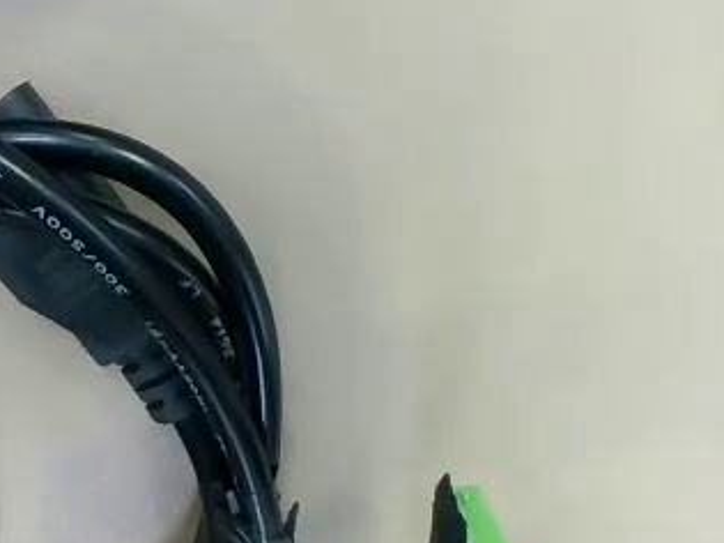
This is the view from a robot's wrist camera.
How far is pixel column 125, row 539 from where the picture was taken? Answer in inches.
That's 6.1 inches.
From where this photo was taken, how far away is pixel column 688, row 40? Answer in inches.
Depth: 6.1 inches.
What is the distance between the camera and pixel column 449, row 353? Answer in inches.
Somewhere near 6.3 inches.
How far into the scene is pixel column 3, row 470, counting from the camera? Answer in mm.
Approximately 143 millimeters.
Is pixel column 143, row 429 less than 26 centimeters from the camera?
Yes
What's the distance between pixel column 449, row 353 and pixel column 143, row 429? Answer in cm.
Straight line: 6.0 centimeters.
